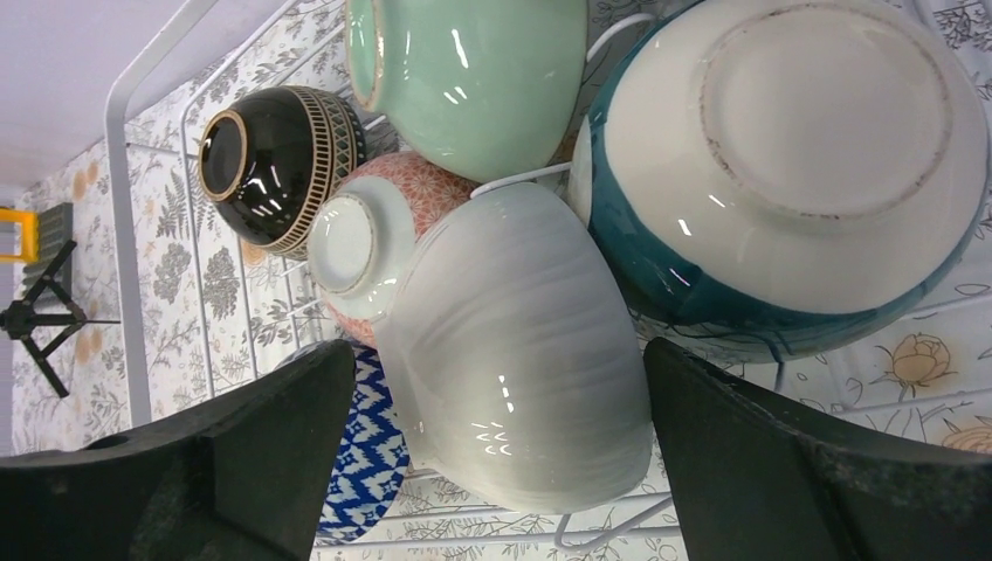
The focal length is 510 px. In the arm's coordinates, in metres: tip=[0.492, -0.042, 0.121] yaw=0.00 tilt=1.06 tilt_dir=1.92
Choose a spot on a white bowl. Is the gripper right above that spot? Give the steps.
White bowl: pixel (508, 339)
Where the gripper would land: (498, 348)
Offset right in the image ≈ 0.010 m
Offset up in the image ≈ 0.003 m
Image right, in the arm's axes = (cos(yaw), sin(yaw)) = (cos(0.00), sin(0.00)) = (1.000, 0.000)
Image up, in the arm's axes = (-sin(yaw), cos(yaw)) = (0.000, 1.000)
Move = offset right × image right + offset up × image up = 0.010 × (1.000, 0.000) + 0.003 × (0.000, 1.000) = (0.010, 0.003) m
Target = tip + move = (0.492, -0.042) + (0.010, 0.003) = (0.502, -0.039) m
Distance to move = √(0.010² + 0.003²) = 0.010 m
Lined up (within 0.02 m)? 0.010 < 0.02, so yes
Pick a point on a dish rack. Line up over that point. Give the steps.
Dish rack: pixel (655, 501)
Where the gripper would land: (498, 348)
Offset right in the image ≈ 0.011 m
Offset up in the image ≈ -0.076 m
Image right, in the arm's axes = (cos(yaw), sin(yaw)) = (cos(0.00), sin(0.00)) = (1.000, 0.000)
Image up, in the arm's axes = (-sin(yaw), cos(yaw)) = (0.000, 1.000)
Move = offset right × image right + offset up × image up = 0.011 × (1.000, 0.000) + (-0.076) × (0.000, 1.000) = (0.011, -0.076) m
Target = tip + move = (0.492, -0.042) + (0.011, -0.076) = (0.503, -0.118) m
Distance to move = √(0.011² + (-0.076)²) = 0.077 m
Lined up before the move (within 0.02 m)? 0.077 ≥ 0.02, so no
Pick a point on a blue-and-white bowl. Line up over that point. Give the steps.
Blue-and-white bowl: pixel (776, 187)
Where the gripper would land: (498, 348)
Offset right in the image ≈ 0.075 m
Offset up in the image ≈ 0.037 m
Image right, in the arm's axes = (cos(yaw), sin(yaw)) = (cos(0.00), sin(0.00)) = (1.000, 0.000)
Image up, in the arm's axes = (-sin(yaw), cos(yaw)) = (0.000, 1.000)
Move = offset right × image right + offset up × image up = 0.075 × (1.000, 0.000) + 0.037 × (0.000, 1.000) = (0.075, 0.037) m
Target = tip + move = (0.492, -0.042) + (0.075, 0.037) = (0.567, -0.005) m
Distance to move = √(0.075² + 0.037²) = 0.084 m
Lined up before the move (within 0.02 m)? 0.084 ≥ 0.02, so no
